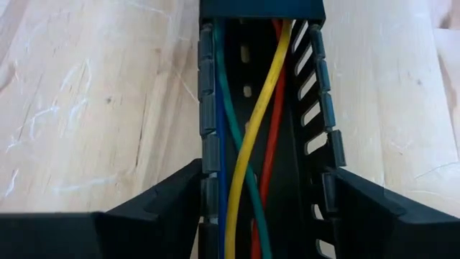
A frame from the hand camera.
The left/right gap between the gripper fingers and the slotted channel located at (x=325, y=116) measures 25 millimeters to the right.
